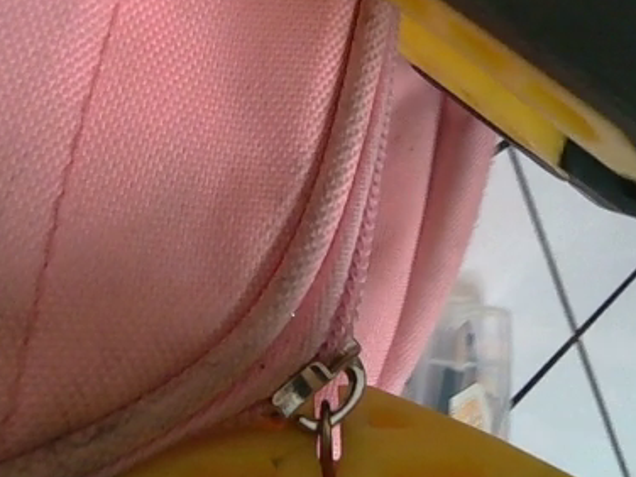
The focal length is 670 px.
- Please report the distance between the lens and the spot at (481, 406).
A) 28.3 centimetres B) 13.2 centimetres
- A
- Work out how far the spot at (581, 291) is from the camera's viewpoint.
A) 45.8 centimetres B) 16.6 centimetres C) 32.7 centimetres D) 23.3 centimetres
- C
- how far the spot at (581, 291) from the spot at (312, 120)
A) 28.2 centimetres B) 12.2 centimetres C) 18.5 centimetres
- A
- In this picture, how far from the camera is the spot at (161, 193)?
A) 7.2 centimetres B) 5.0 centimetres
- A
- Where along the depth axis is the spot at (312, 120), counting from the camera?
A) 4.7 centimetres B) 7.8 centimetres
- B
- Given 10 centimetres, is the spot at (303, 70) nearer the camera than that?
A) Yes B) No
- A
